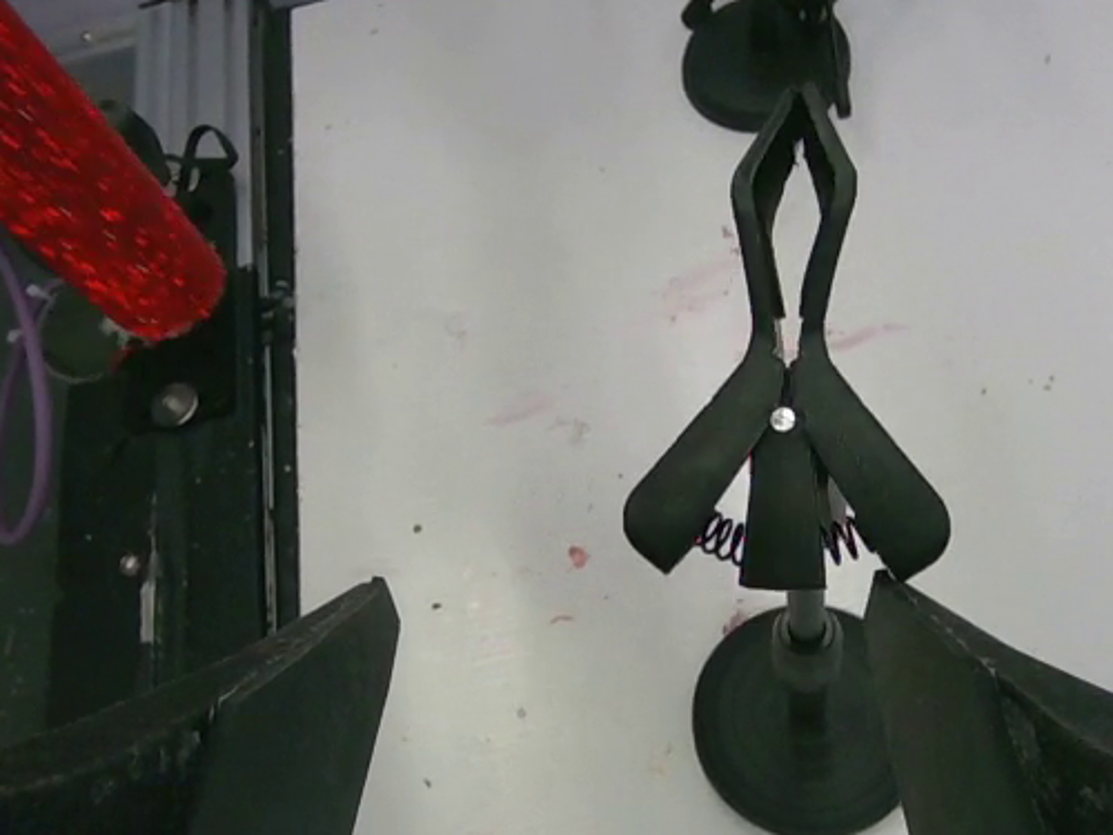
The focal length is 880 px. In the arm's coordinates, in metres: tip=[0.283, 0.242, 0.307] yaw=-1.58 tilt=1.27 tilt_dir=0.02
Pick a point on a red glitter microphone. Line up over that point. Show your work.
Red glitter microphone: pixel (32, 150)
Going straight down, the gripper lands at: (725, 762)
Error right in the picture ≈ -0.145 m
Error up in the picture ≈ 0.117 m
Picture right, in the arm's axes = (cos(yaw), sin(yaw)) = (cos(-1.58), sin(-1.58)) = (-0.009, -1.000)
Picture up, in the arm's axes = (-sin(yaw), cos(yaw)) = (1.000, -0.009)
Move = error right × picture right + error up × picture up = -0.145 × (-0.009, -1.000) + 0.117 × (1.000, -0.009) = (0.118, 0.144) m
New position = tip + move = (0.283, 0.242) + (0.118, 0.144) = (0.401, 0.386) m
Distance to move = √(0.118² + 0.144²) = 0.186 m
Lined up before moving (within 0.02 m)? 0.186 ≥ 0.02, so no
